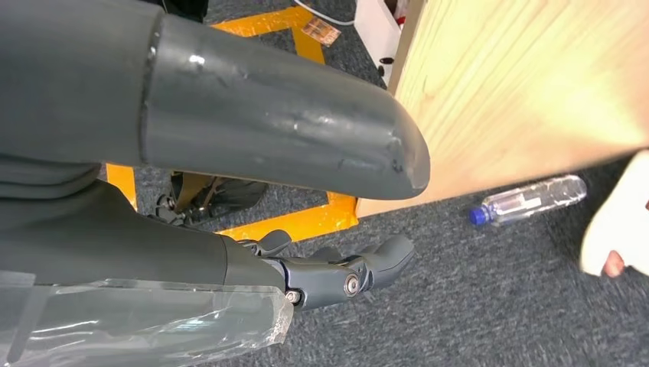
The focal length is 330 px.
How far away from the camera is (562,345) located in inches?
22.67

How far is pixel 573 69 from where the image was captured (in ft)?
0.767

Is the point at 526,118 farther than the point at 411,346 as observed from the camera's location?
No

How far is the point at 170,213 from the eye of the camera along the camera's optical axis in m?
0.610

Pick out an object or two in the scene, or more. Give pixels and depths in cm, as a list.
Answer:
- bottle (527, 201): 60.7 cm

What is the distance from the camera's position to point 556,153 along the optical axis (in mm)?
479

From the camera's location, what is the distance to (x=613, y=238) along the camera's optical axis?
0.546 m

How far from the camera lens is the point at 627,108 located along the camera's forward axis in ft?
1.143

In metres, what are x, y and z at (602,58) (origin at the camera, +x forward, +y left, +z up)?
(0.227, -0.194, 0.090)

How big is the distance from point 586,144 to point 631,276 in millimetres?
331

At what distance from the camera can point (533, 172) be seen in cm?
58.0

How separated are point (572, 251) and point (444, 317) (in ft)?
0.911

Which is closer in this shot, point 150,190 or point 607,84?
point 607,84

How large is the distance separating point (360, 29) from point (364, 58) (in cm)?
6.5

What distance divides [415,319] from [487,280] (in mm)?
153

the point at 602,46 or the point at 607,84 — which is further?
the point at 607,84

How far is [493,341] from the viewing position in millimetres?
580

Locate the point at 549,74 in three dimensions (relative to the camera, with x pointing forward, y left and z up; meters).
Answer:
(0.232, -0.161, 0.081)
